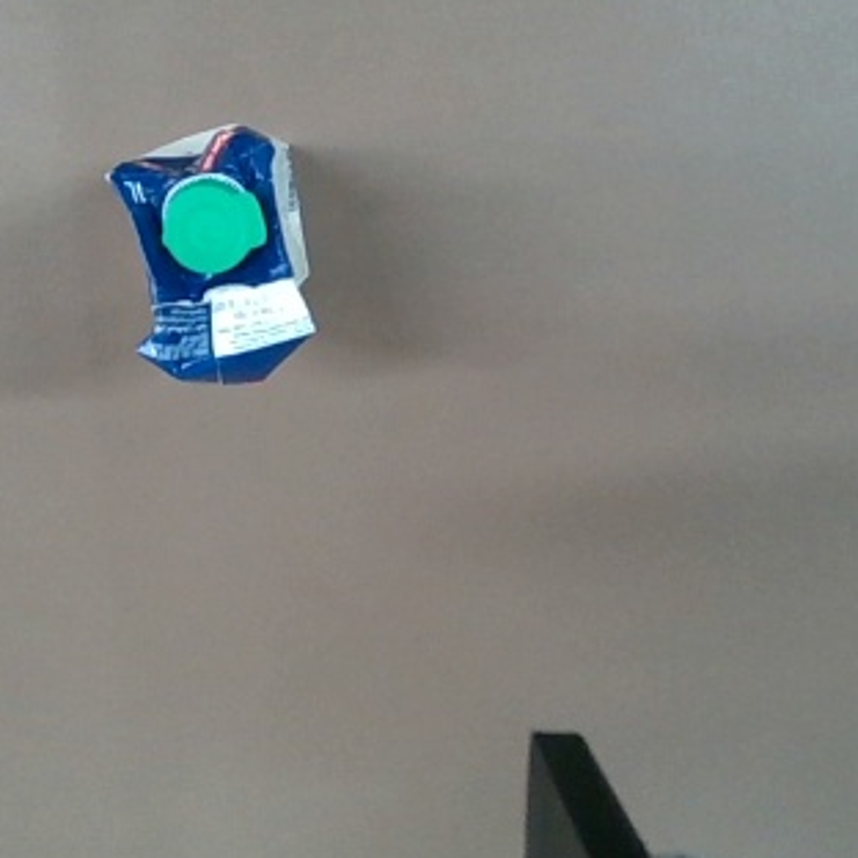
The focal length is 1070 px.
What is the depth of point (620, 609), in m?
0.596
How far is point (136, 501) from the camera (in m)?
0.581
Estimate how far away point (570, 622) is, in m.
0.598
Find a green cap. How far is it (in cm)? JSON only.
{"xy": [213, 221], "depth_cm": 35.9}
